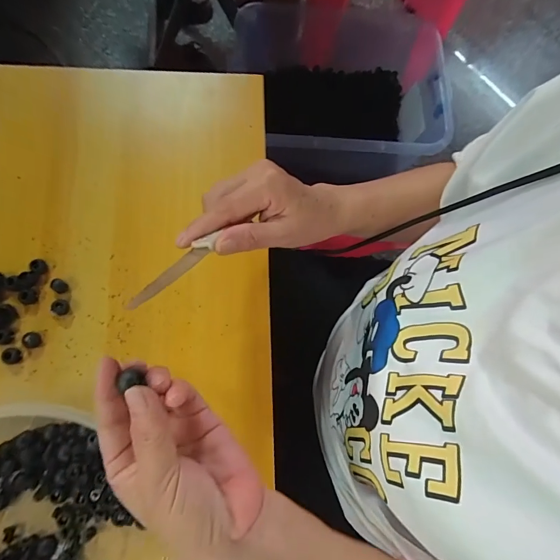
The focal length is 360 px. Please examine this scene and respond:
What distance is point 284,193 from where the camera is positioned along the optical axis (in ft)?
0.88

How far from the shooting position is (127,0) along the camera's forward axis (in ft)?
4.14

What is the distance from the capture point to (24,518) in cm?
31.1

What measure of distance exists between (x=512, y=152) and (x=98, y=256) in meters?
0.38

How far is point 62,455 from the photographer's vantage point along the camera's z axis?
299mm

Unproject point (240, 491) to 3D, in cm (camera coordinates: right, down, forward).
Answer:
(-2.4, 12.6, 21.2)

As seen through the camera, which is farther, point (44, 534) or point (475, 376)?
point (44, 534)

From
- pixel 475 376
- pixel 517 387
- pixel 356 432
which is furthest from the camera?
pixel 356 432

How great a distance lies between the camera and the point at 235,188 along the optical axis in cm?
26.6

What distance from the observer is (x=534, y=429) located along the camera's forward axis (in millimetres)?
175

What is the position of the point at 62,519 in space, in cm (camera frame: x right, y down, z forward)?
(-18.7, 20.6, 30.4)

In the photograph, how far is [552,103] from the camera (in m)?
0.24

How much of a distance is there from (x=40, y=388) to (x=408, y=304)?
1.099 feet

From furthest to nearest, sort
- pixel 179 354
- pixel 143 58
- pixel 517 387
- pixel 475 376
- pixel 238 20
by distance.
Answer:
pixel 143 58 → pixel 238 20 → pixel 179 354 → pixel 475 376 → pixel 517 387

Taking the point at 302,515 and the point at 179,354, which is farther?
the point at 179,354

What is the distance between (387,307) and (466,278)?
0.239 feet

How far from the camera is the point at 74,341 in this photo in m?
0.35

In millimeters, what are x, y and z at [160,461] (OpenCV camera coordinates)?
(-64, 97, 191)

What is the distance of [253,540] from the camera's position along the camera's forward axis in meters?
0.20

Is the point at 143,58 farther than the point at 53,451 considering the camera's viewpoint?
Yes

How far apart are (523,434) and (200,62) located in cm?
117.8

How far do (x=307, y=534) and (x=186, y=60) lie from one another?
116.0 cm

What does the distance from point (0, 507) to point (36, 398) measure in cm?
9.2
